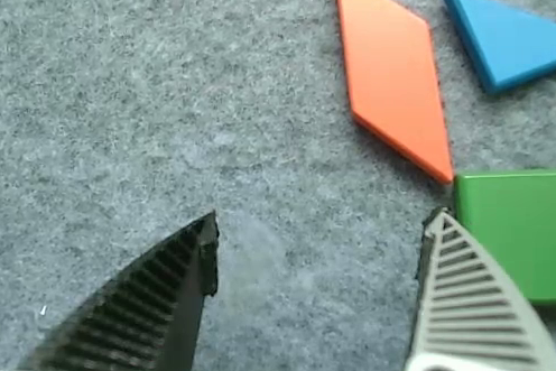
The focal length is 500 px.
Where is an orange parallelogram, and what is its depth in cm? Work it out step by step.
Location: (394, 91)
Edge pixels: (347, 82), (435, 67)
Size in pixels = sqrt((435 - 347)**2 + (82 - 67)**2) = 89 px
Physical size ~ 2.5 cm
Depth = focal length * physical size / size in pixels = 500 * 2.5 / 89 = 14.0 cm
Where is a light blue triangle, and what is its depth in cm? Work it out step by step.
Location: (516, 46)
Edge pixels: (500, 91), (527, 12)
Size in pixels = sqrt((527 - 500)**2 + (91 - 12)**2) = 83 px
Physical size ~ 2.4 cm
Depth = focal length * physical size / size in pixels = 500 * 2.4 / 83 = 14.5 cm
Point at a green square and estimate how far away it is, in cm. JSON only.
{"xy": [535, 220], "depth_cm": 13.2}
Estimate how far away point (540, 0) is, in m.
0.153
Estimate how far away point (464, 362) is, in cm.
7.3
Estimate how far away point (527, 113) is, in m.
0.147
